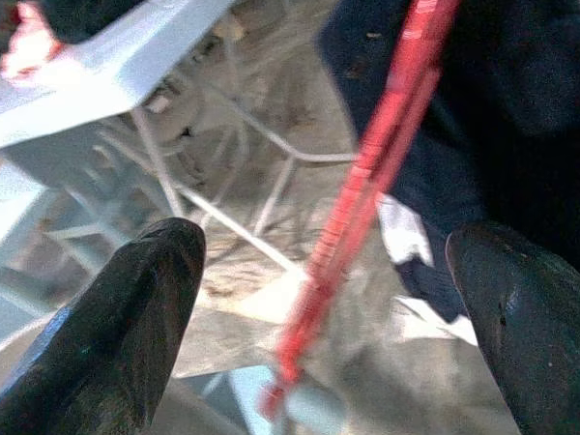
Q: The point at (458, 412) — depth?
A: 30.4 inches
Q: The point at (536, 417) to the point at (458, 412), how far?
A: 33.4 inches
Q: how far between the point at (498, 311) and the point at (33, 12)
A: 37.5 inches
